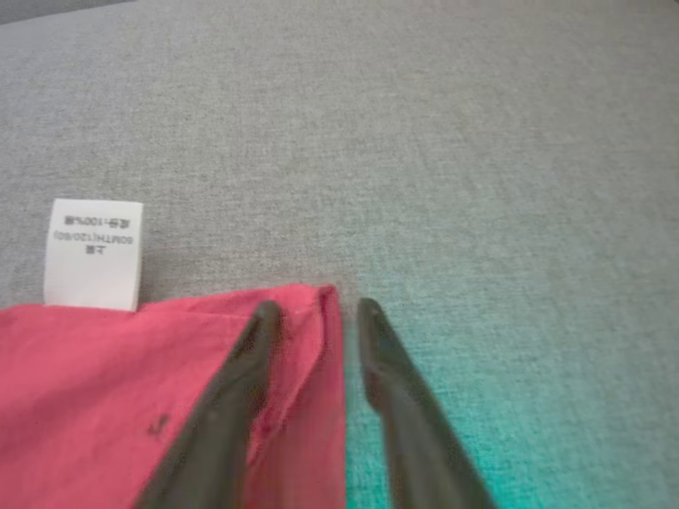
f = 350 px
Query: Which is further into the scene, the surface at <83, 71> or the white tag located at <93, 255>?
Result: the surface at <83, 71>
Query: Identify whichever of the surface at <580, 59> and the surface at <189, 345> lies farther from the camera.
Result: the surface at <580, 59>
Query: how far away is the surface at <513, 39> from the camera in this shot
Measure in mm.
Result: 189 mm
Query: Let me check the distance from the surface at <513, 39> to the white tag located at <93, 255>. Measure in mm.
Result: 215 mm
Query: Say the depth of the surface at <380, 177>. Measure in mm.
Result: 133 mm
